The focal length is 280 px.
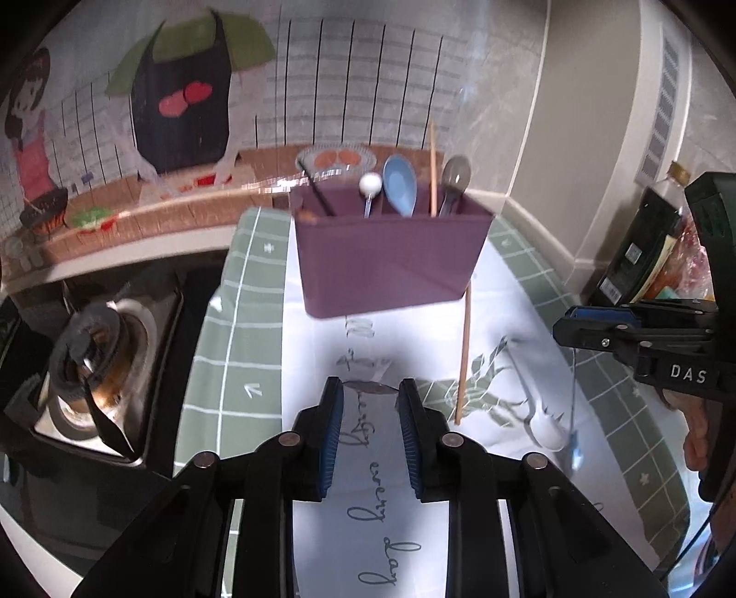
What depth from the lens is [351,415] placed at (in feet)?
0.690

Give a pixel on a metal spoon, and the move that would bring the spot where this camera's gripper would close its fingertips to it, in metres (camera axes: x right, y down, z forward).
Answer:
[370, 390], offset (0.001, 0.031, 0.097)

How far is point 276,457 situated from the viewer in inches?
2.67

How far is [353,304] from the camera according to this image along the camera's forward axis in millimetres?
271

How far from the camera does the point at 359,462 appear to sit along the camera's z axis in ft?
0.596

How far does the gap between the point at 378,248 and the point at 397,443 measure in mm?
156

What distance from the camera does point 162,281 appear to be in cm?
24.2

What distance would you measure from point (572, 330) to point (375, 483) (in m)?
0.164

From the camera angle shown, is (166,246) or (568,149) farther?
(166,246)

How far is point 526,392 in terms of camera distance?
0.763 ft

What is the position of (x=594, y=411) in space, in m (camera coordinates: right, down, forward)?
(0.235, 0.105, 0.213)

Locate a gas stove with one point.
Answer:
[91, 363]

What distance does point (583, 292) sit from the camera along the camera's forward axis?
1.141 feet

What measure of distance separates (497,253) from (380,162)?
0.219 metres

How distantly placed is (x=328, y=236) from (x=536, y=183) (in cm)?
37.8

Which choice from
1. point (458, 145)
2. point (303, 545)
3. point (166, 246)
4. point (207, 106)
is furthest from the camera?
point (458, 145)

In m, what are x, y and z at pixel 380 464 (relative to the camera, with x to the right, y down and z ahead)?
(0.008, 0.110, 0.182)

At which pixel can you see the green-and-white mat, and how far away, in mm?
(238, 350), 232 mm

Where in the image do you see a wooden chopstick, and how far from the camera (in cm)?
(464, 350), 26.2 cm

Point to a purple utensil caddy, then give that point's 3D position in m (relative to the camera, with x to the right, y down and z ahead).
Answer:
(392,262), at (0.020, -0.043, 0.247)

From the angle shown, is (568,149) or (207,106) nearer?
(207,106)

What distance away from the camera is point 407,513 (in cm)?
15.6
